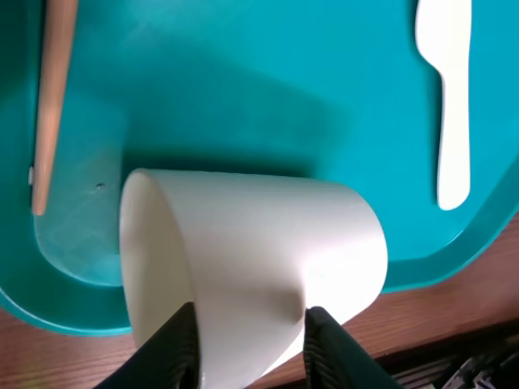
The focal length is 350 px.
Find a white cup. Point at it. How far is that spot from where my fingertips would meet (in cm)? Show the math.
Where the fingertips would meet: at (251, 319), depth: about 9.5 cm
White cup: at (260, 246), depth: about 10.1 cm
Ahead = object depth - fingertip depth = 10.1 - 9.5 = 0.6 cm
Right of the fingertips: about 0.2 cm
Down from the fingertips: about -1.9 cm
Total distance = sqrt(ahead^2 + right^2 + down^2) = sqrt(0.6^2 + 0.2^2 + (-1.9)^2) = 2.0 cm
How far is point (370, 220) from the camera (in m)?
0.135
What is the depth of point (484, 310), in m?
0.393
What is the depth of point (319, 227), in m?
0.118
